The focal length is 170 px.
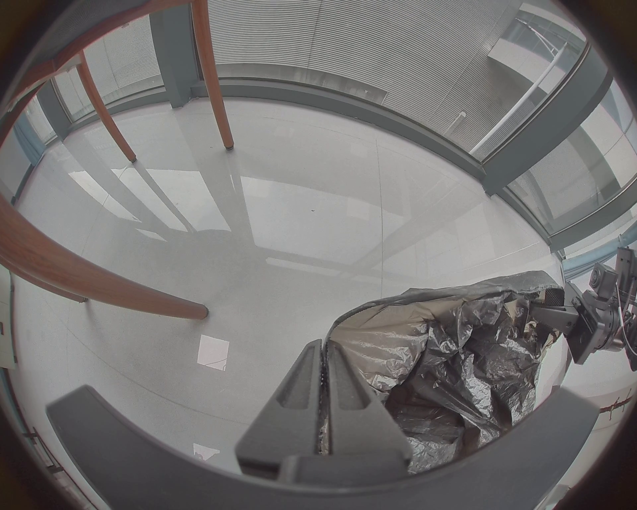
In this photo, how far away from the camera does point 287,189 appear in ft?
1.277

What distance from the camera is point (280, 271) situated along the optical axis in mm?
326

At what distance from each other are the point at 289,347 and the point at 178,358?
21.5 centimetres

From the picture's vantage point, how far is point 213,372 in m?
0.242

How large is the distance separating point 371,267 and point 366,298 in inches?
2.74

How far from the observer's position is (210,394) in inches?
8.92

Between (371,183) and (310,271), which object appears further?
(371,183)

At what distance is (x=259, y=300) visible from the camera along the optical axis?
0.302 meters

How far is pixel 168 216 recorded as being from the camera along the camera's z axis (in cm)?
31.1

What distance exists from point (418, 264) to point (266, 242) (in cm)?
36.4

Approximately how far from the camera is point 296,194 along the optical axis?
1.277 feet

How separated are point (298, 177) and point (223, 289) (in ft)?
1.016

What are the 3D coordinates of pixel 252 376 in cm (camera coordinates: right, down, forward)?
(-11.6, 21.5, 25.6)

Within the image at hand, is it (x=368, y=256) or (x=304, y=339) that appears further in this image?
(x=368, y=256)

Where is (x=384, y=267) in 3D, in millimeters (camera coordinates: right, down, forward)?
(147, 29, 371)

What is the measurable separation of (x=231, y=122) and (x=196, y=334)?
618 millimetres

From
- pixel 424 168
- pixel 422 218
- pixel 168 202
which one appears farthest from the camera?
pixel 424 168

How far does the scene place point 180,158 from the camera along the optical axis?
1.198ft

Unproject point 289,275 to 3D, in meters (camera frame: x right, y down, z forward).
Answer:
(-0.055, 0.039, 0.327)

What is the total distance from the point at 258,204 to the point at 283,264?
0.488ft

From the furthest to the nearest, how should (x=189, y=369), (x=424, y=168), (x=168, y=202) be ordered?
(x=424, y=168) > (x=168, y=202) > (x=189, y=369)

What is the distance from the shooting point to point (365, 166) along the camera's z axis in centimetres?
47.2
